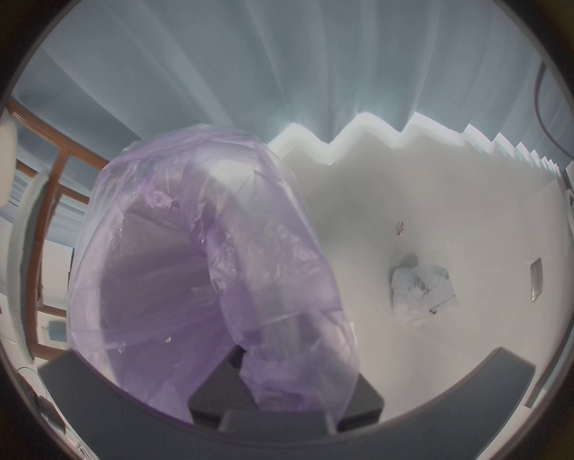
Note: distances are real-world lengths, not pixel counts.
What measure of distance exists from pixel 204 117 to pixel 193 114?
0.047m

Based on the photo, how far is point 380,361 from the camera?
215mm

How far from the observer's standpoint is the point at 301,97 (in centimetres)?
27.4

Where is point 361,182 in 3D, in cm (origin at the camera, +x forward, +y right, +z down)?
(33.5, 17.7, -11.3)

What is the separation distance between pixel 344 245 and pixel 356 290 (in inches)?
3.64

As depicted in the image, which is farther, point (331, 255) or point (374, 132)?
point (374, 132)

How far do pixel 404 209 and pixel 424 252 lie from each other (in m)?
0.104

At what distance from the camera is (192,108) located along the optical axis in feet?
0.942

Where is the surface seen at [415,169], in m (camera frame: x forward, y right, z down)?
(0.307, 0.327, -0.155)

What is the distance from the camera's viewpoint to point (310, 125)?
0.339 metres

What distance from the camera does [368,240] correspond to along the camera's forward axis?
29.5 centimetres

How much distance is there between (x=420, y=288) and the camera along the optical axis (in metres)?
0.196

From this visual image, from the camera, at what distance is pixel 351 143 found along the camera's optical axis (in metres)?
0.374

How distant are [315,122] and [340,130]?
0.069 metres

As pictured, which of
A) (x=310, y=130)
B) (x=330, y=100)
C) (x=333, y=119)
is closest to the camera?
(x=330, y=100)

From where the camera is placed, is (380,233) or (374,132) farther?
(374,132)

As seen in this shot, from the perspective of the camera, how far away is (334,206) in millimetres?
336

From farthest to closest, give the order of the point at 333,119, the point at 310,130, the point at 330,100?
the point at 310,130 → the point at 333,119 → the point at 330,100

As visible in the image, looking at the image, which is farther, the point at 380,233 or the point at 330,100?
the point at 380,233

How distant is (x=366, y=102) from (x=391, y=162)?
17.8 cm

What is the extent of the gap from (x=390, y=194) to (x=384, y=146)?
15.4 cm

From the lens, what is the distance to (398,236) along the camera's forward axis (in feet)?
0.920

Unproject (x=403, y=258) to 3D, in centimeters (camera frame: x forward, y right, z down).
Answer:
(26.5, 23.6, 5.5)
